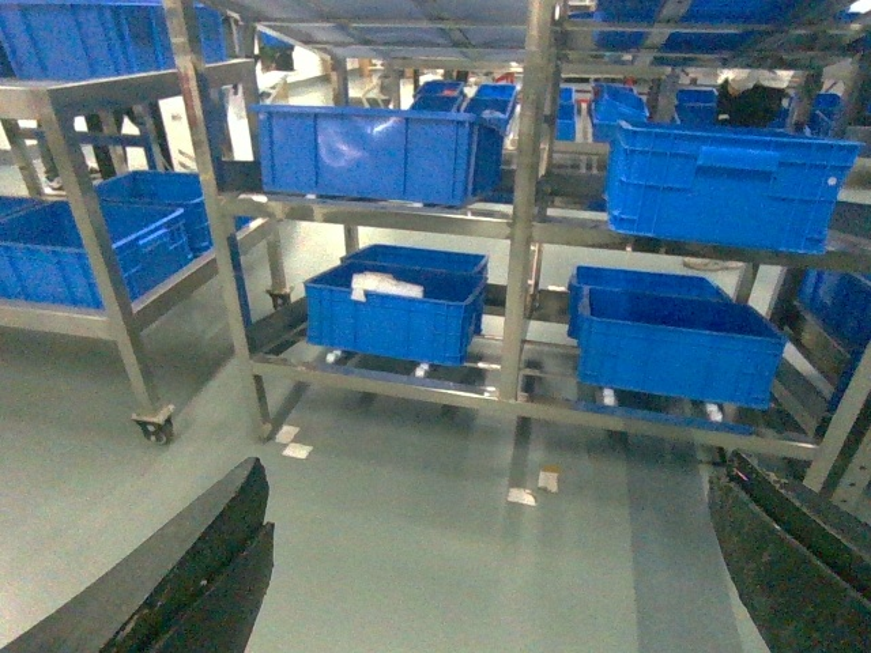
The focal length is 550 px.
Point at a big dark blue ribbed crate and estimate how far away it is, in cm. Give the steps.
Location: (702, 350)
Opposite edges: (580, 332), (779, 360)
Apparent size = sqrt((779 - 580)^2 + (360 - 332)^2) = 201 px
Real size: about 42.8 cm
Distance = focal length * real size / apparent size = 550 * 42.8 / 201 = 117.1 cm
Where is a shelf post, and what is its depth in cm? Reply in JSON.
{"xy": [539, 27], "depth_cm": 89.9}
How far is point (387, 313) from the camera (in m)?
1.37
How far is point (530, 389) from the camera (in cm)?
169.1
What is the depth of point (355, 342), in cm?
142.5
